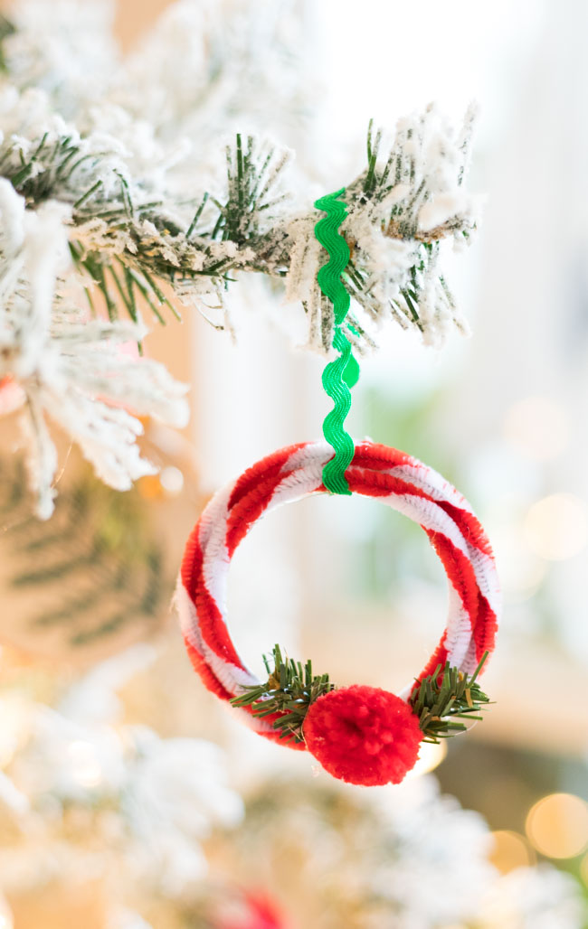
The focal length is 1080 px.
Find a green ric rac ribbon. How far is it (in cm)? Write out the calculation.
Position in the image: (346, 361)
Endpoints: (331, 194), (339, 492)
Apparent size = sqrt((339 - 331)^2 + (492 - 194)^2) = 298 px
Real size: about 6.9 cm
Depth = focal length * real size / apparent size = 1080 * 6.9 / 298 = 25.0 cm
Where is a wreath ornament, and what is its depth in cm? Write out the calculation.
Position in the image: (292, 688)
Endpoints: (316, 204), (366, 785)
Apparent size = sqrt((366 - 316)^2 + (785 - 204)^2) = 583 px
Real size: about 13.7 cm
Depth = focal length * real size / apparent size = 1080 * 13.7 / 583 = 25.4 cm
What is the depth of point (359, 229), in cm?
23.7
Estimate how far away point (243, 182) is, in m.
0.249
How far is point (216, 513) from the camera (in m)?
0.260
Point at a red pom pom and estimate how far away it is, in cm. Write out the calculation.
Position in the image: (363, 735)
Endpoints: (306, 717), (418, 753)
Apparent size = sqrt((418 - 306)^2 + (753 - 717)^2) = 118 px
Real size: about 2.6 cm
Depth = focal length * real size / apparent size = 1080 * 2.6 / 118 = 23.8 cm
